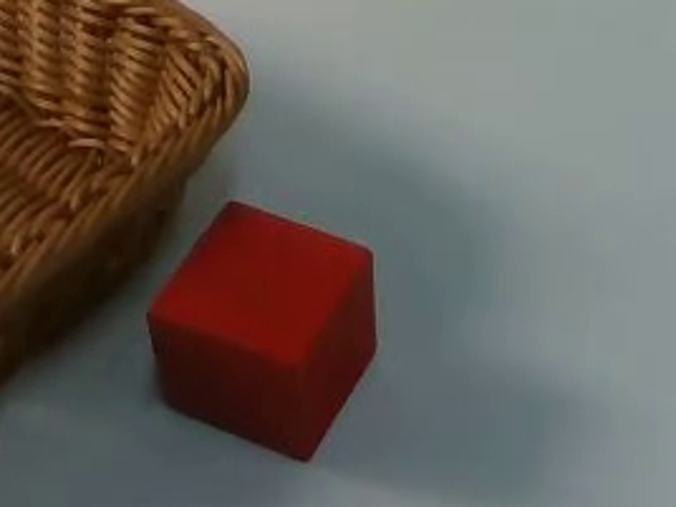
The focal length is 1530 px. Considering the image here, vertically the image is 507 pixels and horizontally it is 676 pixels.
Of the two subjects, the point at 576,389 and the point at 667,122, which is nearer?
the point at 576,389

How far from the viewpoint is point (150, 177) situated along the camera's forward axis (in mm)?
459

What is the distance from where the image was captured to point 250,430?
0.457m

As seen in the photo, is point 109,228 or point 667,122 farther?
point 667,122

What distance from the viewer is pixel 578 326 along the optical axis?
487mm

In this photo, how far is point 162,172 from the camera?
0.463 metres

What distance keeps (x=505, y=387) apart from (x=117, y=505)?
0.122 meters

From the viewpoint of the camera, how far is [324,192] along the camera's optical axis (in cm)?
53.3

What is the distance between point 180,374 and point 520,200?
0.141 meters

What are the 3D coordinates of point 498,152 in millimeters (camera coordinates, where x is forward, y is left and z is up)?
(542, -57, 36)

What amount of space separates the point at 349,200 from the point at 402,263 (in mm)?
35

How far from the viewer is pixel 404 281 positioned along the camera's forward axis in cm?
50.4

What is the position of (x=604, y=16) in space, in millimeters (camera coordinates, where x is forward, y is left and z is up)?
(589, -103, 92)

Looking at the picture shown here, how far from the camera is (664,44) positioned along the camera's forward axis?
57.7 centimetres

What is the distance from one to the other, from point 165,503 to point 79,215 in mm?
87

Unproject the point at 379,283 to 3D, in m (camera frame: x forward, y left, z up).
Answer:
(0.503, -0.014, -0.010)

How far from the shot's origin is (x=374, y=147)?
54.7cm

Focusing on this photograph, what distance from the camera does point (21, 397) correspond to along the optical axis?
1.571ft

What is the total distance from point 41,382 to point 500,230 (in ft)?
0.517

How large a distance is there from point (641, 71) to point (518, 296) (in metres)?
0.121
